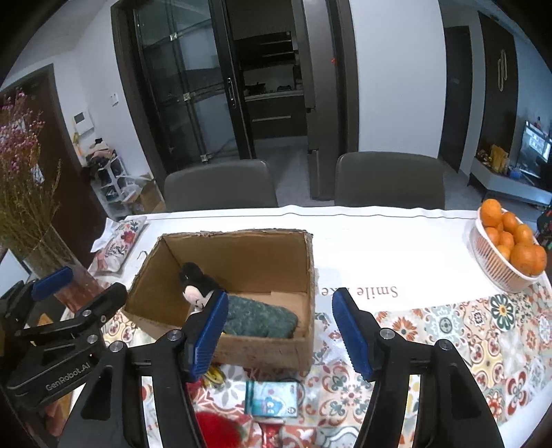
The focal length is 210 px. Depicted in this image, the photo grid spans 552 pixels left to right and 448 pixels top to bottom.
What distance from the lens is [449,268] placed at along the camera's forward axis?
34.4cm

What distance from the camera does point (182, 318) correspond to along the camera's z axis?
0.33m

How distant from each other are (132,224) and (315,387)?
0.63 metres

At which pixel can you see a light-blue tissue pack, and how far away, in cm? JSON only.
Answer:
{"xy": [271, 398], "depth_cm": 22.1}

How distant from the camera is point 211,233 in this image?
0.29m

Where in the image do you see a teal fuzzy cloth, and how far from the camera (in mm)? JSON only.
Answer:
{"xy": [259, 319], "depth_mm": 253}

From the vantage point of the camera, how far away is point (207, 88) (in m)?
1.09

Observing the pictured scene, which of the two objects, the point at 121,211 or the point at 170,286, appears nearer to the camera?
the point at 170,286

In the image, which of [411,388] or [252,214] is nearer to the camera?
[411,388]

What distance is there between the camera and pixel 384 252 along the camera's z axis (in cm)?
40.7

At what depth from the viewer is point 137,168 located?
1.43 m

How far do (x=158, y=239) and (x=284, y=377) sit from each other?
28.3cm

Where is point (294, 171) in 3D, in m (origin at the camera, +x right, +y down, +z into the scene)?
(0.170, -0.719, 2.252)

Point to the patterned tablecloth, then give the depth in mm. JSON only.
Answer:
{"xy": [449, 327], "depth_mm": 259}

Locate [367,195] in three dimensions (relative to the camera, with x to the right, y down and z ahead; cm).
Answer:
(24.4, -11.6, 54.4)

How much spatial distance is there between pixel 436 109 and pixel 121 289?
5.046 ft

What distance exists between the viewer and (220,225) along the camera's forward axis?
543mm

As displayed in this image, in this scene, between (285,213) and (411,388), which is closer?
(411,388)

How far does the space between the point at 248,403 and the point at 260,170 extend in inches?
20.37

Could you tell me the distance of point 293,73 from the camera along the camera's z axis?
2.54 metres
